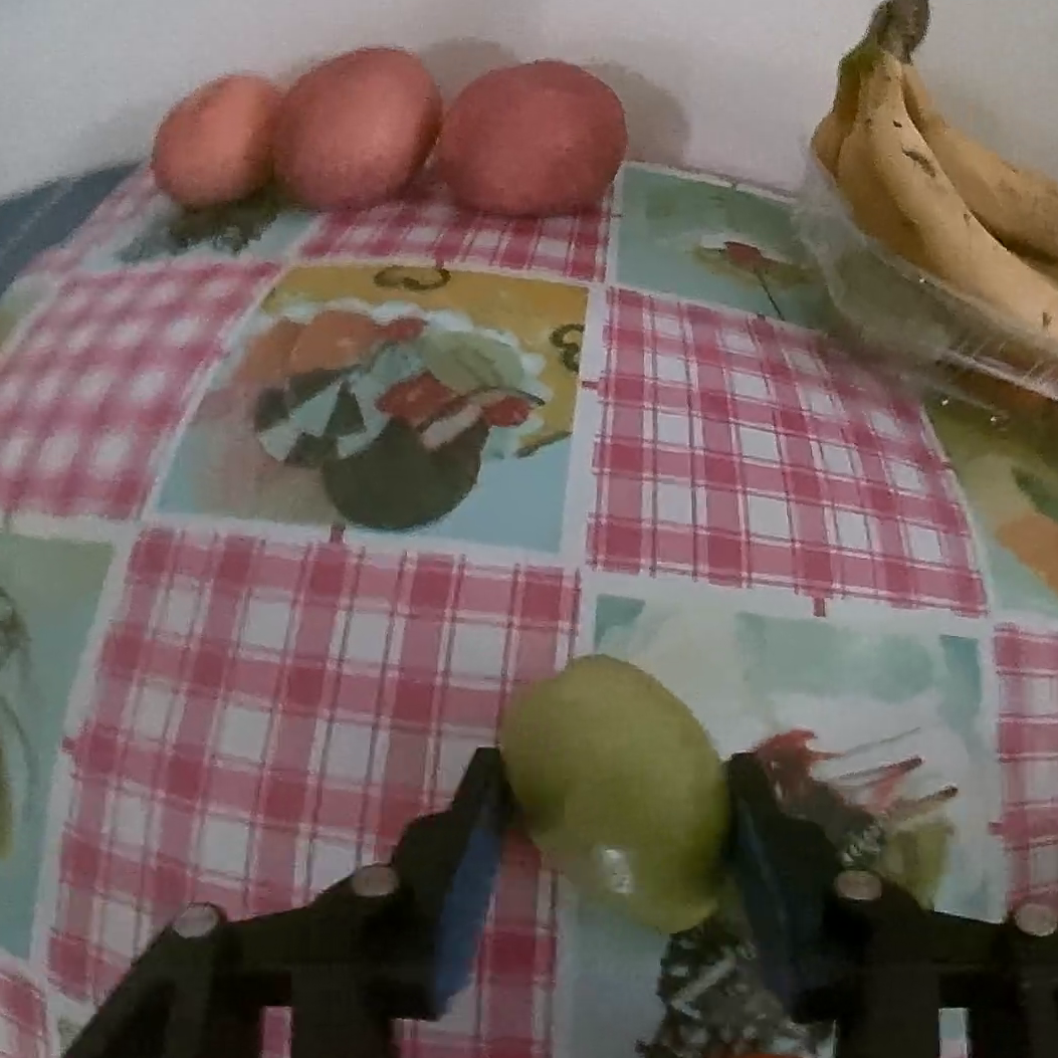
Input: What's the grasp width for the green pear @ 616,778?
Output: Just about 1.5 inches.
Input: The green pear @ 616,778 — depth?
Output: The depth is 4.1 inches.
